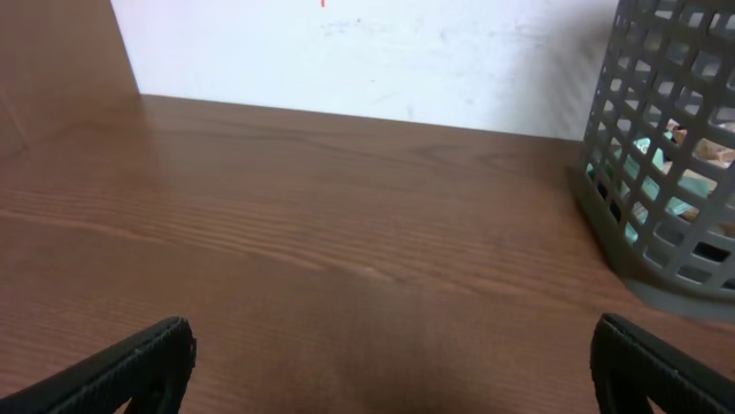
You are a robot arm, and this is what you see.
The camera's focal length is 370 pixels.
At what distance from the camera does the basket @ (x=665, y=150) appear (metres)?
About 0.266 meters.
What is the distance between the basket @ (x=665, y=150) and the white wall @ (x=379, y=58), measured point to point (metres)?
About 0.399 meters.
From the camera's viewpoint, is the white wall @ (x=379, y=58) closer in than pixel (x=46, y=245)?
No.
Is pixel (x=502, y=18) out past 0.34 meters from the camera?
Yes.
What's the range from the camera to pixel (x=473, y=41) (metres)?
About 0.523 meters.
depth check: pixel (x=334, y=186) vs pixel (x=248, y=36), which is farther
Pixel (x=248, y=36).
